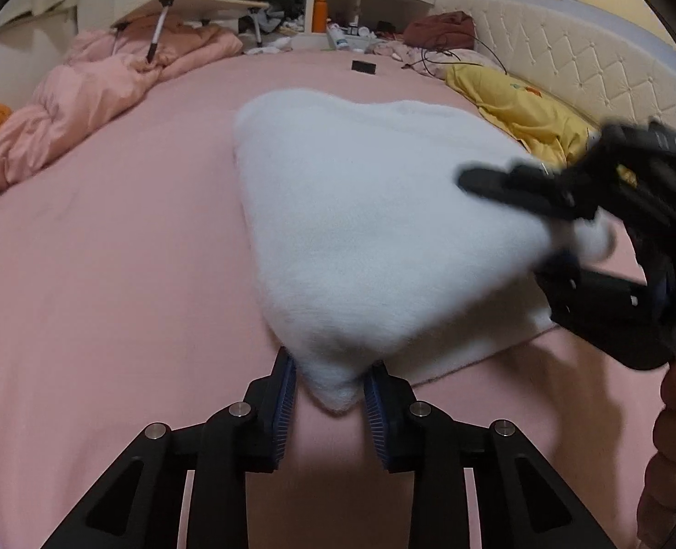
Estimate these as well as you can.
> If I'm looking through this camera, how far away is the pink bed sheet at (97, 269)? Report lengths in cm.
The pink bed sheet at (97, 269) sits about 15.5 centimeters away.
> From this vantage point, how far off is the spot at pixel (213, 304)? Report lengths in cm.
Maybe 15.2 centimeters.
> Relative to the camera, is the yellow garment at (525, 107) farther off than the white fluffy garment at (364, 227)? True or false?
True
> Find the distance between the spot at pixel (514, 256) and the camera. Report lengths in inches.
The depth is 3.8 inches.
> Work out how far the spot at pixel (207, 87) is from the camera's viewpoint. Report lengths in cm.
That's 47.8 centimeters.
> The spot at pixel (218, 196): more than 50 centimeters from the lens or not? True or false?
False
